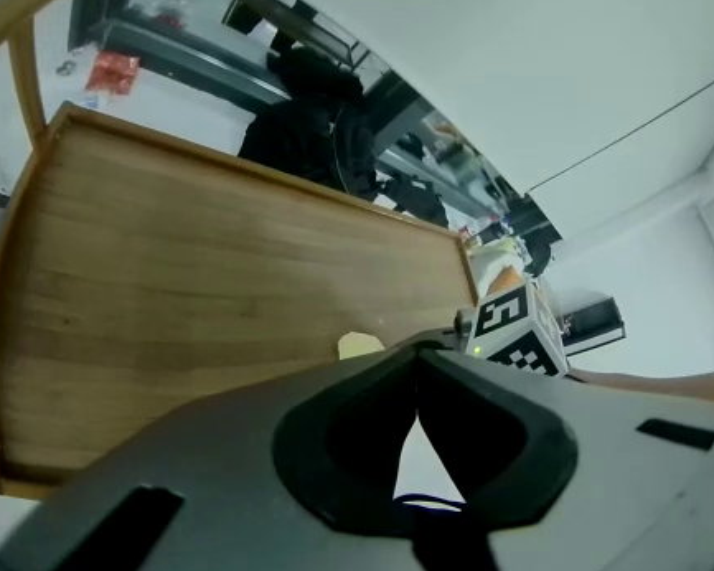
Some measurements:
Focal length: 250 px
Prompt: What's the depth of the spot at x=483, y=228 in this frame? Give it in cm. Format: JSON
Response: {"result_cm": 113.1}

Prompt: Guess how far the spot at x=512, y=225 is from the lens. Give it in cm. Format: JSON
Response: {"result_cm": 175.8}

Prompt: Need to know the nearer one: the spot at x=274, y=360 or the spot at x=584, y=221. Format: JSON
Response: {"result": "spot at x=274, y=360"}

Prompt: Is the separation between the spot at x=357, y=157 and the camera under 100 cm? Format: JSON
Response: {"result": true}

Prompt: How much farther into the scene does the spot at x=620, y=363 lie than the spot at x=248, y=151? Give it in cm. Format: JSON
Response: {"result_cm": 154.3}

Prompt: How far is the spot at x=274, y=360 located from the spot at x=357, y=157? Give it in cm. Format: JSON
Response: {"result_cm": 63.6}

